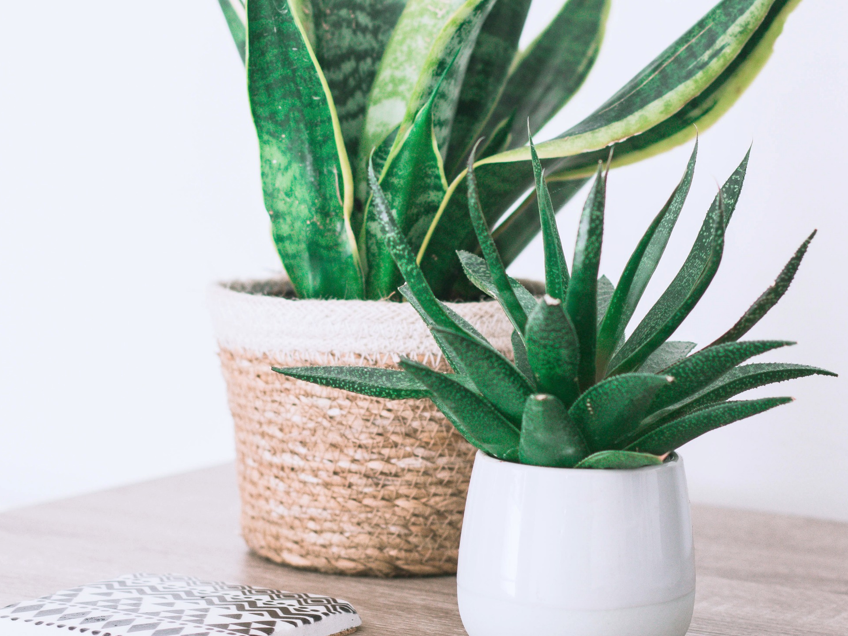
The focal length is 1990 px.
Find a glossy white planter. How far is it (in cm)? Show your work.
Position in the image: (575, 564)
Endpoints: (459, 561), (693, 567)
Apparent size = sqrt((693 - 459)**2 + (567 - 561)**2) = 234 px
Actual size ~ 8.0 cm
Distance = focal length * actual size / apparent size = 1990 * 8.0 / 234 = 68.0 cm
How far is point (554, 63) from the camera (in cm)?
85.5
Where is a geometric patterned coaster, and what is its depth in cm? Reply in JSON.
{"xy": [170, 623], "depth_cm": 69.8}
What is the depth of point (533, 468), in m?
0.679
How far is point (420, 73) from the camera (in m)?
0.777
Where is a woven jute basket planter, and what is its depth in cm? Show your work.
Position in the image: (341, 437)
Endpoints: (269, 284), (411, 574)
Apparent size = sqrt((411 - 269)**2 + (574 - 284)**2) = 323 px
Actual size ~ 13.0 cm
Distance = focal length * actual size / apparent size = 1990 * 13.0 / 323 = 80.1 cm
